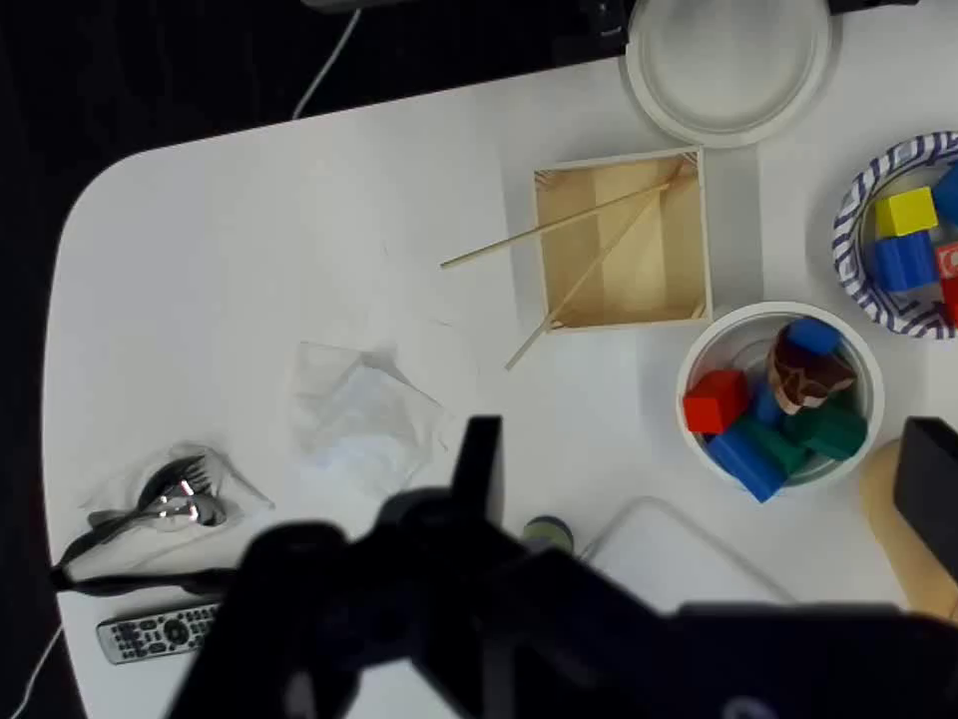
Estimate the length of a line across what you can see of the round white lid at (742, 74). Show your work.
Actual span ≈ 15.0 cm
Edges: (625, 74), (825, 74)
Span in the image = 825 - 625 = 200 px
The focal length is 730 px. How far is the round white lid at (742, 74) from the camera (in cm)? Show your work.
Distance from the camera = focal length · actual span / span in the image = 730 · 15.0 / 200 = 54.8 cm
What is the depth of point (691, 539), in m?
0.657
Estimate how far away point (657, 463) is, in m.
0.656
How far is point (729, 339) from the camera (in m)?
0.602
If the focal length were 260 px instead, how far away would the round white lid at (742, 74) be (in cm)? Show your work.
Distance from the camera = focal length · actual span / span in the image = 260 · 15.0 / 200 = 19.5 cm
